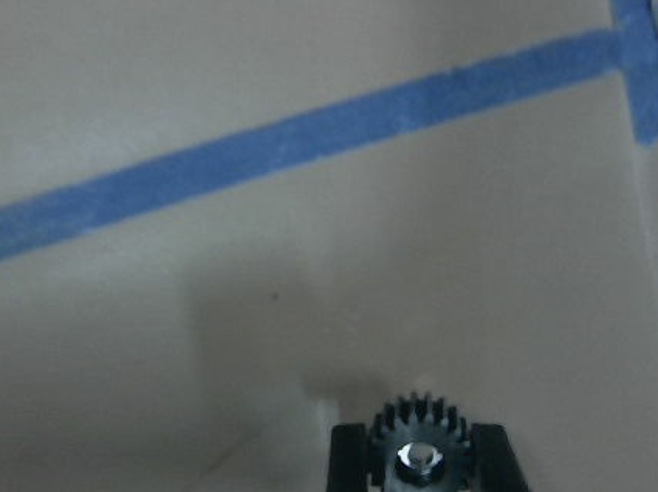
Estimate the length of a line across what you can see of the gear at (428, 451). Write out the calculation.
True size ≈ 1.9 cm
Opposite edges: (372, 451), (469, 451)
Size in the image = 469 - 372 = 97 px
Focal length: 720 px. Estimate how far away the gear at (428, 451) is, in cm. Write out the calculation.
Distance from the camera = focal length × true size / size in the image = 720 × 1.9 / 97 = 14.1 cm
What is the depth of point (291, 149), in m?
0.147
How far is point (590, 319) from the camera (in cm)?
16.3
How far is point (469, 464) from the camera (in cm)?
13.9
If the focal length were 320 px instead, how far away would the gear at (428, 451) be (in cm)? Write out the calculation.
Distance from the camera = focal length × true size / size in the image = 320 × 1.9 / 97 = 6.3 cm
